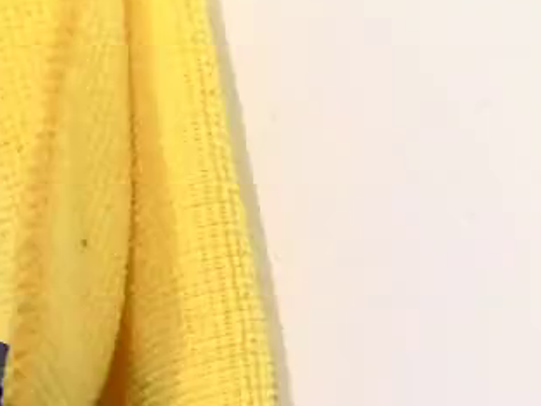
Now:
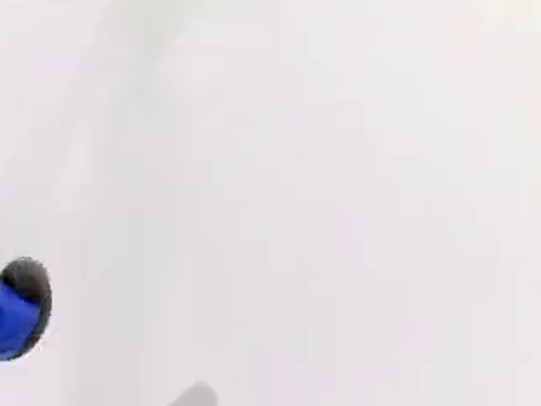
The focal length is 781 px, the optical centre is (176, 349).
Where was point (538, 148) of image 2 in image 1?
[491, 277]
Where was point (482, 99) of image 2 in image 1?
[416, 236]
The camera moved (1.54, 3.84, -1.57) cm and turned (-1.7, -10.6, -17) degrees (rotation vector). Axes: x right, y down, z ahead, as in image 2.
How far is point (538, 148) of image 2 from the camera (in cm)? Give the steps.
In image 1: (491, 277)
Lens distortion: small
Corrected for the turn = (491, 277) rotated by (1.7, 10.6, 17) degrees = (685, 373)
Disparity in y = 373 - 148 = 225 px
Pixels from centre = 373 - 349 = 24 px
Depth = (focal length * move down - pixels from centre * move ahead) / disparity = (781 * 3.84 - 24 * (-1.57)) / 225 = (2999.04 - (-37.68)) / 225 = 3036.72 / 225 = 13.5 cm
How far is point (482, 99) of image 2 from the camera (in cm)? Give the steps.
In image 1: (416, 236)
Lens distortion: small
Corrected for the turn = (416, 236) rotated by (1.7, 10.6, 17) degrees = (614, 307)
Disparity in y = 307 - 99 = 208 px
Pixels from centre = 307 - 349 = -42 px
Depth = (focal length * move down - pixels from centre * move ahead) / disparity = (781 * 3.84 - (-42) * (-1.57)) / 208 = (2999.04 - 65.94) / 208 = 2933.1 / 208 = 14.1 cm
